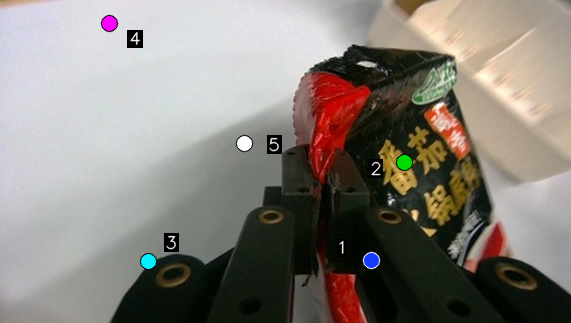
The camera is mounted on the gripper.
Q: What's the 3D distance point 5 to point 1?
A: approximately 15.5 cm
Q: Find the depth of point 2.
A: approximately 12.8 cm
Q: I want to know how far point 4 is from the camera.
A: approximately 23.4 cm
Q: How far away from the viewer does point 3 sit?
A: approximately 15.7 cm
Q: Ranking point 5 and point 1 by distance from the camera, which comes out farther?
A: point 5
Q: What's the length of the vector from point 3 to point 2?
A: approximately 14.0 cm
